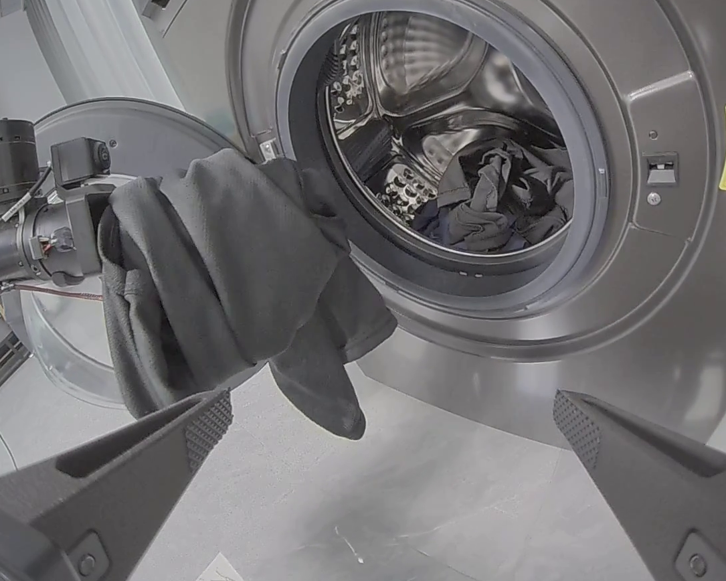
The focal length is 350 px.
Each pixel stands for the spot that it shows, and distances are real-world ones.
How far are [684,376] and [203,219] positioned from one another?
399 millimetres

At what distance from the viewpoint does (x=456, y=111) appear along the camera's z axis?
1.628 ft

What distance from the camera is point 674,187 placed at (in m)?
0.15

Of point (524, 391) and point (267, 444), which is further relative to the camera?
point (267, 444)

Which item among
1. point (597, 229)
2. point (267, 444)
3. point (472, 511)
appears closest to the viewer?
point (597, 229)

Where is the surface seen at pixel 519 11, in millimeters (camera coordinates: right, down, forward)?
(88, -153, 141)

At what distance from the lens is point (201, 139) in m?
0.35

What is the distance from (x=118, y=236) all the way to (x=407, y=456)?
0.57 meters

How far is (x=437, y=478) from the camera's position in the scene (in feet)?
1.79

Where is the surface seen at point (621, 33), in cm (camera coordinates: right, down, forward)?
(13.4, -12.6, 11.7)

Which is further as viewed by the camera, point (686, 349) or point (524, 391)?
point (524, 391)

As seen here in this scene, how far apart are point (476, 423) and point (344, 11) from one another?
618mm

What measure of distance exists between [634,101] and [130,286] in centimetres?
29.6

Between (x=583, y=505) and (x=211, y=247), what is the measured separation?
56.2cm

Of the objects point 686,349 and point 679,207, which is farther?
point 686,349

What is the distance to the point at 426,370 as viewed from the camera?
541mm

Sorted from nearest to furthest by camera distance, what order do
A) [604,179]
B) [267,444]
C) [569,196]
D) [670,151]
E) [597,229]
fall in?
[670,151] < [604,179] < [597,229] < [569,196] < [267,444]

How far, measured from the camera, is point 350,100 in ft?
1.76

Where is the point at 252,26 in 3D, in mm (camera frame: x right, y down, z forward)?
(-110, -243, 259)

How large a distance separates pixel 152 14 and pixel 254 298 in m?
0.41

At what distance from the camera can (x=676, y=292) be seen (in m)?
0.20

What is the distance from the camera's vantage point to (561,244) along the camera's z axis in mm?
304

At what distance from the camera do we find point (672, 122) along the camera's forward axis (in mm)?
132
